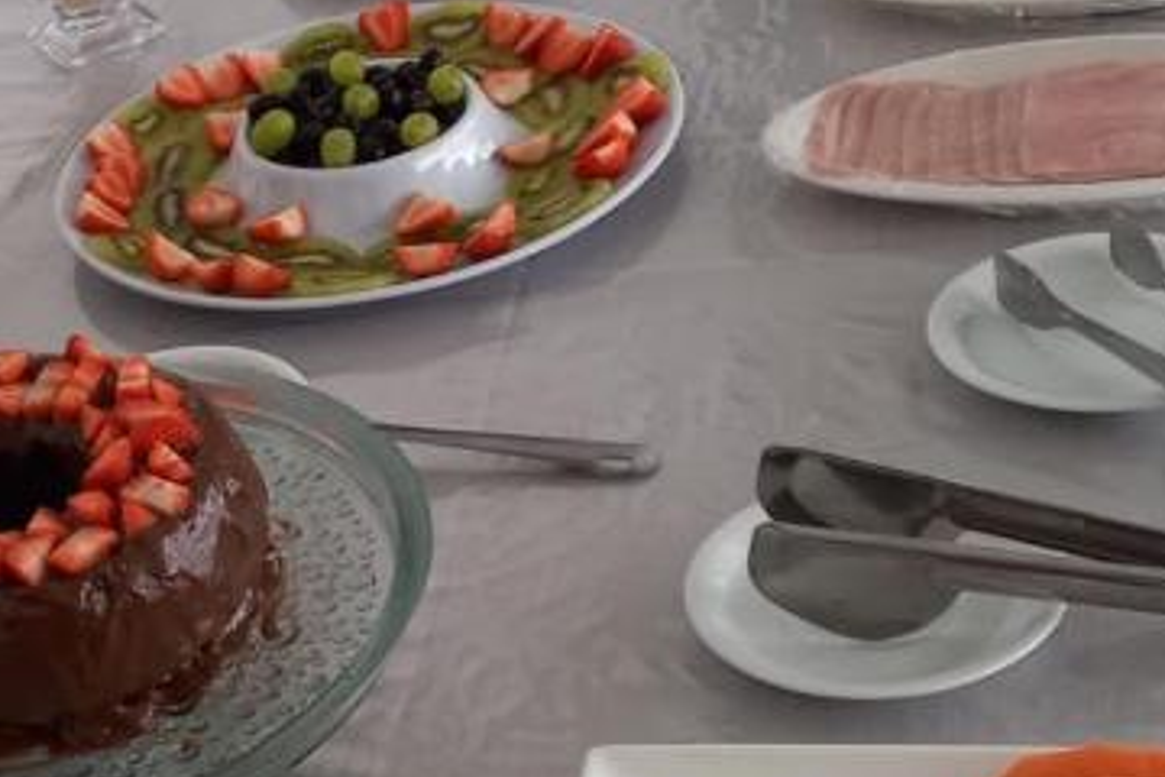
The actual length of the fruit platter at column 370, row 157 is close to 0.34 metres.
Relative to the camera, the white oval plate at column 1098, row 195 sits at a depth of 1.80 metres.
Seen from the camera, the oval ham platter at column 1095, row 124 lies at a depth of 1.84 metres.
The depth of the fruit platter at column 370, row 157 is 1.93 metres.
